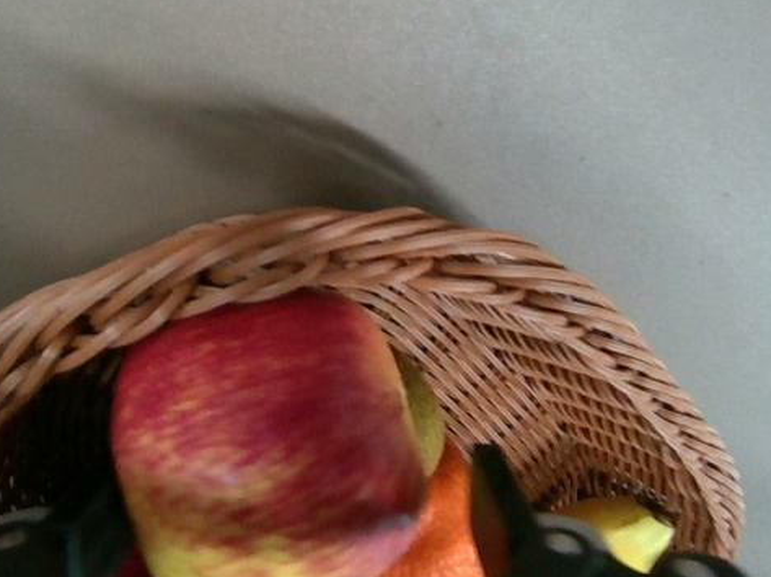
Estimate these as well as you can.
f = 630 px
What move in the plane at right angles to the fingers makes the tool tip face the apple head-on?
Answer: It needs 0.6 cm to the left and 2.5 cm up.
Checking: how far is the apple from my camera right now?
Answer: 12.0 cm.
